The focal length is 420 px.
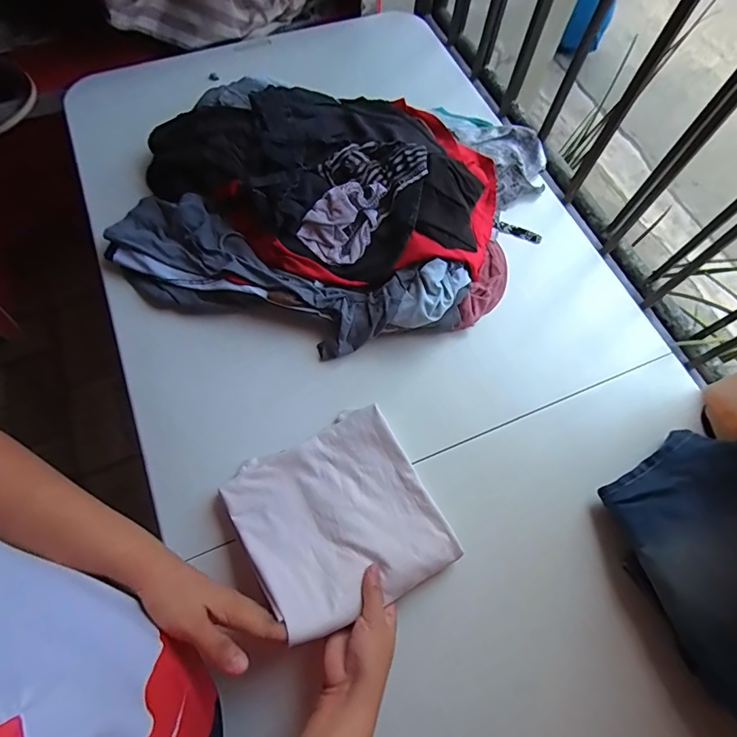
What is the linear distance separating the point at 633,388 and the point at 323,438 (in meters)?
0.442

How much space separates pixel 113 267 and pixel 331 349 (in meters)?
0.356

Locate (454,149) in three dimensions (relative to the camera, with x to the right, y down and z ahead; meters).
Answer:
(0.142, -0.361, 0.701)

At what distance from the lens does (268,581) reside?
45.2 cm

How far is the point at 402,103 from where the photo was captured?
2.537 feet

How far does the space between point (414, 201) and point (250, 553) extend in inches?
19.93

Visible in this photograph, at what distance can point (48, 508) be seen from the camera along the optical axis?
1.055 feet

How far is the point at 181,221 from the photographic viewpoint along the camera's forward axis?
0.642 m

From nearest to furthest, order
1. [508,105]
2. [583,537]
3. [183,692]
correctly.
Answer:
[183,692]
[583,537]
[508,105]

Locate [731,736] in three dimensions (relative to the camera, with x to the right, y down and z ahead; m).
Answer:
(0.384, 0.389, 0.450)

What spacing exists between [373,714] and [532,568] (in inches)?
12.02

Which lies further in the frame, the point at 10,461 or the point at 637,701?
the point at 637,701

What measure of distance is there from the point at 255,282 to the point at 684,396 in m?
0.626

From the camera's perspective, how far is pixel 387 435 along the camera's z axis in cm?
56.3

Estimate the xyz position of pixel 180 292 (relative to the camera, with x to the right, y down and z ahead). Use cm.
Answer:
(-27.8, -11.2, 62.8)

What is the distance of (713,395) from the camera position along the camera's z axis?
0.594 meters

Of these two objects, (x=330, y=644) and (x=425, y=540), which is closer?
(x=330, y=644)

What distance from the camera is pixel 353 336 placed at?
0.600 metres

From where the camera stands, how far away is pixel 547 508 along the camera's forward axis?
1.910 feet

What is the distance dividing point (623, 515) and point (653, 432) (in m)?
0.129

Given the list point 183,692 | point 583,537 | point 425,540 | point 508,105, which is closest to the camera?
point 183,692

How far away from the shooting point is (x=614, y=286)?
27.73 inches

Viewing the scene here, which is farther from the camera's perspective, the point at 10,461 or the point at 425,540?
the point at 425,540
